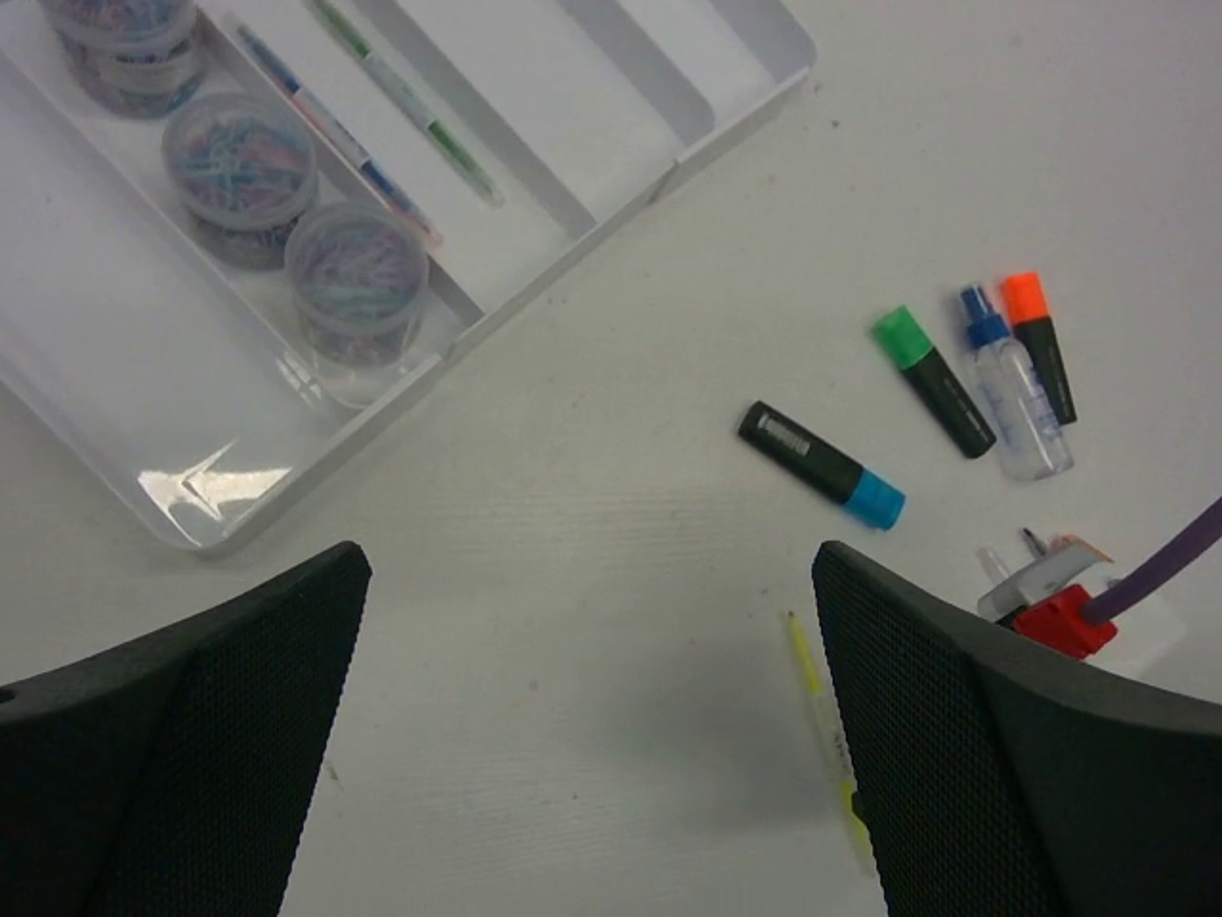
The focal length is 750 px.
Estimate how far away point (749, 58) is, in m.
0.472
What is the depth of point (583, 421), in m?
0.396
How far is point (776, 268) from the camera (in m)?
0.453
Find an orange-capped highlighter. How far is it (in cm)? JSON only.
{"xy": [1024, 295], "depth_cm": 49.4}
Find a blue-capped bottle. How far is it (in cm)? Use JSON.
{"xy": [1033, 449], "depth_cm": 46.0}
